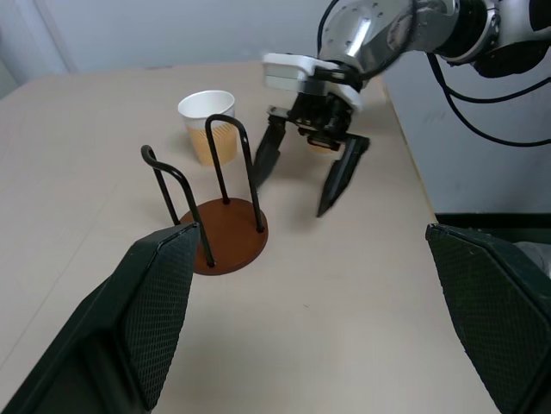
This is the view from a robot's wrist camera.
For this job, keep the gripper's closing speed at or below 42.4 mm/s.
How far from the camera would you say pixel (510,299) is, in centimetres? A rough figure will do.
7 centimetres
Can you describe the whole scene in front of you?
A pale tabletop holds a white paper cup with a tan sleeve and a holder made of black wire loops on a round brown base. Another robot arm with a dark two-fingered gripper reaches in from the upper right, with black cables hanging near it. Two dark, textured gripper fingers frame the view at the lower left and right.
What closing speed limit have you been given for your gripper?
My gripper's closing speed limit is 42.4 mm/s.
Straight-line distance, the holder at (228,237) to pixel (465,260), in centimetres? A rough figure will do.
28 centimetres
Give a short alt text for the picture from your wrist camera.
A robot arm reaches over a pale table beside a paper cup and a wire holder with a round brown base.
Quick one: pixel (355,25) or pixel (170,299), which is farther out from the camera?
Pixel (355,25)
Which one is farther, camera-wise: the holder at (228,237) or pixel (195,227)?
The holder at (228,237)
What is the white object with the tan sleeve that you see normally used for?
Holding drinks
